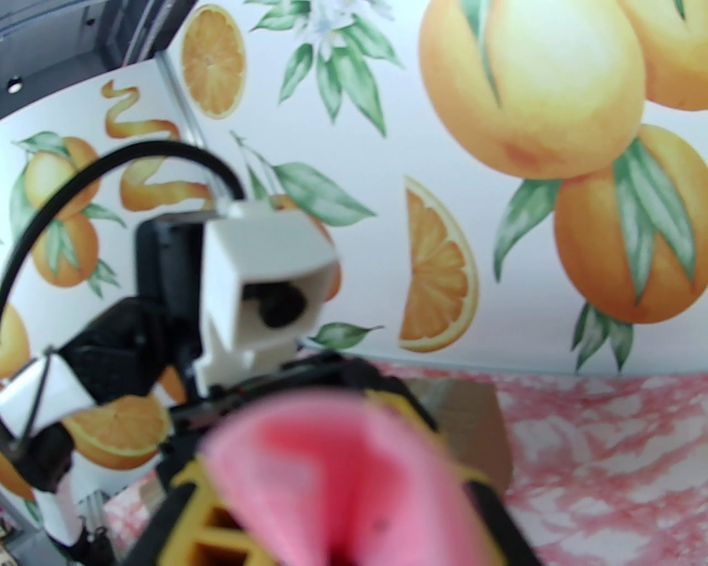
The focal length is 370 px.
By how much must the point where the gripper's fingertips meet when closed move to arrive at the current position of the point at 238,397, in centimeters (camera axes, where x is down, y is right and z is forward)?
(1.1, -4.5, 6.7)

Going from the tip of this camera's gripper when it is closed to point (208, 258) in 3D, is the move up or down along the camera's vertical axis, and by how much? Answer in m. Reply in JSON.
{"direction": "up", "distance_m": 0.051}

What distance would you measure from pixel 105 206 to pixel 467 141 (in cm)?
78.5

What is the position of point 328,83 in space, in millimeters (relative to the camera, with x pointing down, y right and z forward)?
(-302, -5, 557)

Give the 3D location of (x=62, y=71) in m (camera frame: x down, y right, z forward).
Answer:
(-2.009, -2.774, 2.515)

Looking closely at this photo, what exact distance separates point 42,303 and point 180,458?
79.6 cm

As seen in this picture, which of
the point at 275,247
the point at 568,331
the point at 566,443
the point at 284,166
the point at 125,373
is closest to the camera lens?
the point at 275,247

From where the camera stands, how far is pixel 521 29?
0.316 metres

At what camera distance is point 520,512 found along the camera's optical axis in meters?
0.306

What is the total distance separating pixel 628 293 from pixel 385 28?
1.640 ft

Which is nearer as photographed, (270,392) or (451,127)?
(270,392)

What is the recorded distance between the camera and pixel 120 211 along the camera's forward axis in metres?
0.776

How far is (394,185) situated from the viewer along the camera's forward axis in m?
0.577

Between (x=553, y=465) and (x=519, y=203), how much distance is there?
1.154ft

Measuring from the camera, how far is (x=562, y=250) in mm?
423

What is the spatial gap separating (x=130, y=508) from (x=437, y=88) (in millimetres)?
957

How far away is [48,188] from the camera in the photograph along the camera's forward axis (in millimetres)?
648

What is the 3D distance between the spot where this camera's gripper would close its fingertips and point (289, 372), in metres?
0.087

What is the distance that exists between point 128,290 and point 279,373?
76.4 centimetres

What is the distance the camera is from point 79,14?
207.5 cm

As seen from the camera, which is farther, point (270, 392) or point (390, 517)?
point (270, 392)

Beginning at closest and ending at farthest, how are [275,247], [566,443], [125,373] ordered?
[275,247], [125,373], [566,443]

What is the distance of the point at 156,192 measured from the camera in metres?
0.838

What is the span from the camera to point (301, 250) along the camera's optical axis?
0.403ft

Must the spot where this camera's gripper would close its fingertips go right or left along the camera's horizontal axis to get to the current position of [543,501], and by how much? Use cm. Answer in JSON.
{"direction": "right", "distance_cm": 24.6}

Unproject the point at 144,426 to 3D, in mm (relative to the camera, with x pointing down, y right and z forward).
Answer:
(404, -469, 764)

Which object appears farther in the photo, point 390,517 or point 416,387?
point 416,387
